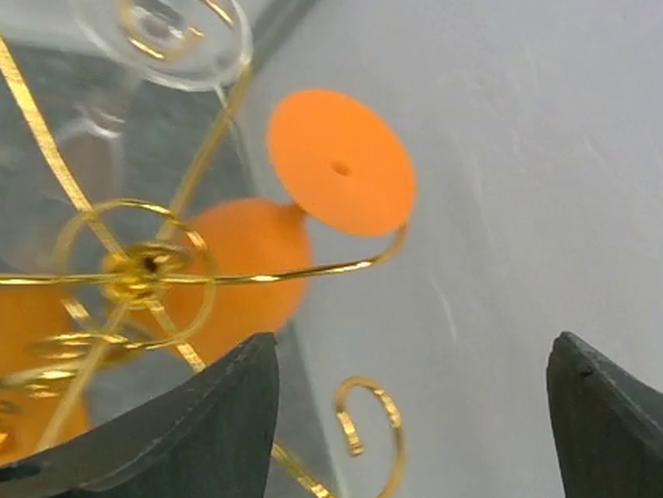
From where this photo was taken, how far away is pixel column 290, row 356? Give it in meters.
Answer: 0.66
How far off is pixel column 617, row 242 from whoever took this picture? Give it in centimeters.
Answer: 44
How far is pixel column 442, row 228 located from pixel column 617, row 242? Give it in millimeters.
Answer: 164
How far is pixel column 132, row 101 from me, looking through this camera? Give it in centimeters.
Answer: 68
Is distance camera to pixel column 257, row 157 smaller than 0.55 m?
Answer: no
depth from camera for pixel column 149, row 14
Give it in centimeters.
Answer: 28
